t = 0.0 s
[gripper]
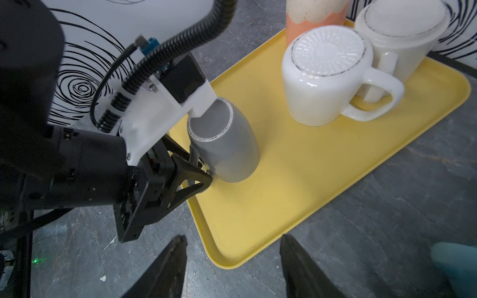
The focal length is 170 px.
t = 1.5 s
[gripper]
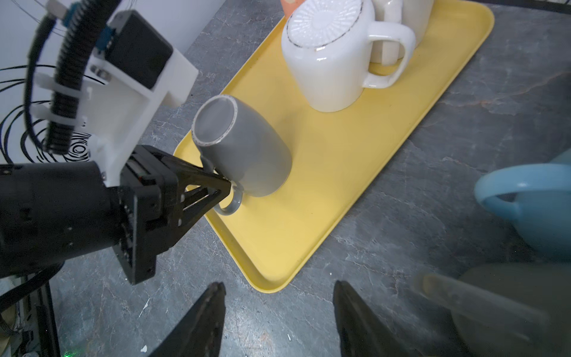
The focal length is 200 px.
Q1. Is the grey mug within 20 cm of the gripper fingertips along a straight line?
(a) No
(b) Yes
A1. b

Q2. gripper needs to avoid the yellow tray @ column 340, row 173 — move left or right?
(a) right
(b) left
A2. b

